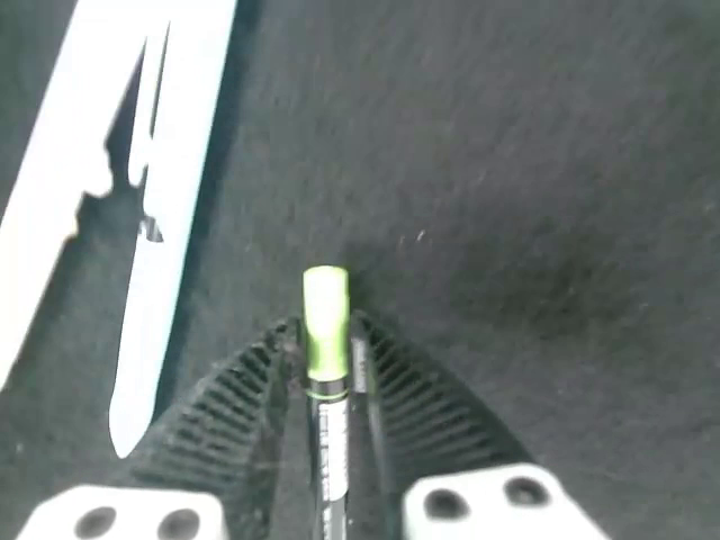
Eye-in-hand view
Is the smooth white pen near (198, 28) farther from the left or right edge of the photo?
Answer:
right
Which half of the picture (left or right) would you mask so that the smooth white pen near (198, 28) stays visible?
Answer:
right
